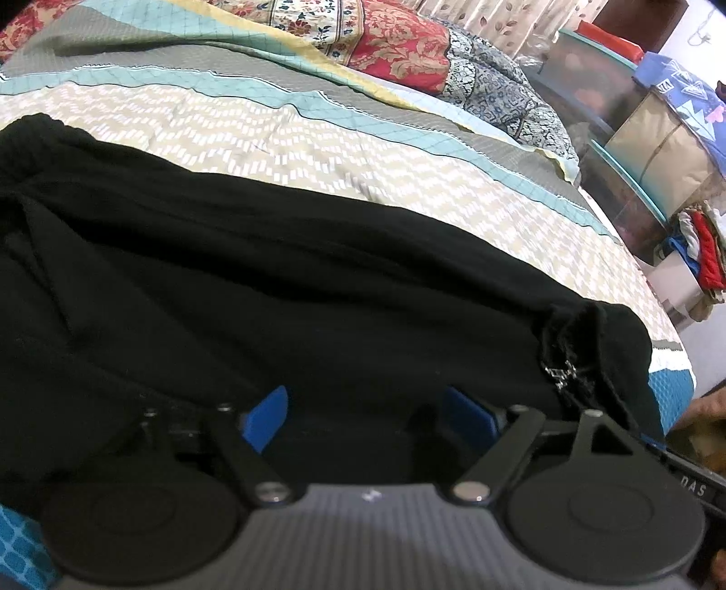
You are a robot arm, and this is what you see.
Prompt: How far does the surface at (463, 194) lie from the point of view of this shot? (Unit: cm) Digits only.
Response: 37.4

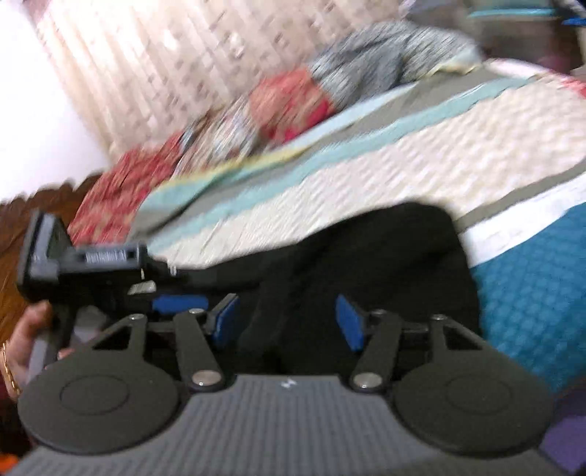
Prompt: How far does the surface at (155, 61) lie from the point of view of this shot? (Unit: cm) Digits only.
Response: 120.9

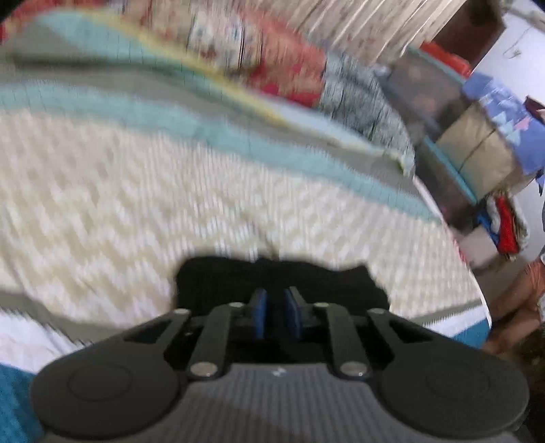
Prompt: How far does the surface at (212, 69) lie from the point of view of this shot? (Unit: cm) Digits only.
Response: 45.5

